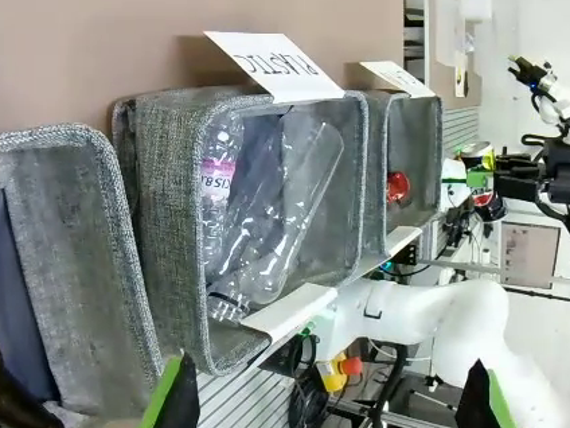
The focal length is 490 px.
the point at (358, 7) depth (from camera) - 28.6 inches
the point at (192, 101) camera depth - 13.7 inches
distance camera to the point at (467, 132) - 89.7 inches
